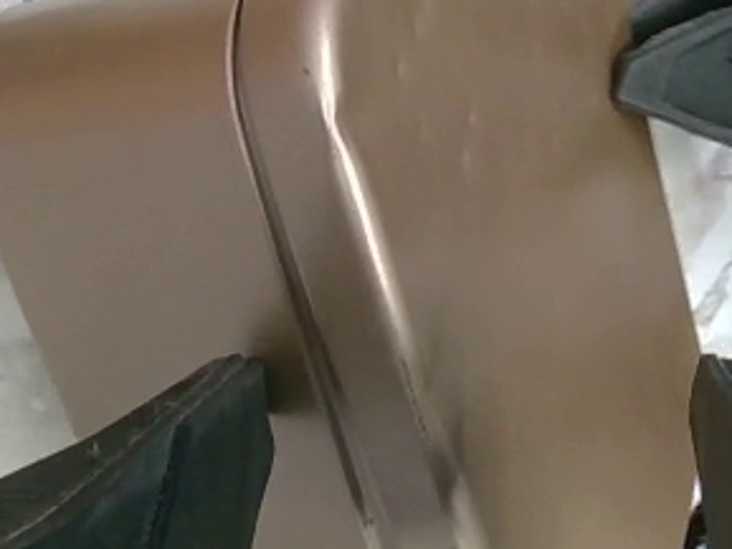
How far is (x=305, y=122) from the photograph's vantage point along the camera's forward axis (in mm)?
136

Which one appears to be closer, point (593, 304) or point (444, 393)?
point (444, 393)

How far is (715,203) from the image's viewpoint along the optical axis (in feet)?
1.330

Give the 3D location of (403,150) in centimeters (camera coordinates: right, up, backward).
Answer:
(0.6, 1.9, -15.3)

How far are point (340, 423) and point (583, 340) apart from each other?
8.4 cm

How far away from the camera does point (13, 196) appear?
163 mm

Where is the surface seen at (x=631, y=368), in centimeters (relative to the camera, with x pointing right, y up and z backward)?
(6.8, -2.4, -25.0)

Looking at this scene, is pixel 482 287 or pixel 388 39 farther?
pixel 482 287

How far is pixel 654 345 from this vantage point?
0.880 ft

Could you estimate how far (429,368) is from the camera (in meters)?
0.153

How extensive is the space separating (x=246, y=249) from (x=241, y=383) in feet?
0.065

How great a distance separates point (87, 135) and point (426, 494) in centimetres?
7.3

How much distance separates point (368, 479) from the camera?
0.157m

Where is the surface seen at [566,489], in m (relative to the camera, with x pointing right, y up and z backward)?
(0.040, -0.044, -0.198)

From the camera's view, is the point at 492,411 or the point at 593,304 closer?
the point at 492,411

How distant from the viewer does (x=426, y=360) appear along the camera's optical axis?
0.499ft

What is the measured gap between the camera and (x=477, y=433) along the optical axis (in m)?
0.165

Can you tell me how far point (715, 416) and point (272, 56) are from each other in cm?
7.6

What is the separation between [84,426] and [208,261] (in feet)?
0.163

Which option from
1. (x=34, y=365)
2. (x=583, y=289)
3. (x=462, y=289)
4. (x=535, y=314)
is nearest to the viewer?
(x=462, y=289)

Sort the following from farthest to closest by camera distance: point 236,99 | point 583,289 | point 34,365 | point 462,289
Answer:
point 34,365
point 583,289
point 462,289
point 236,99

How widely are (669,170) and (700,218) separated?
3.0 cm

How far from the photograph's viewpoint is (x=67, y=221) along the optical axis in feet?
0.526
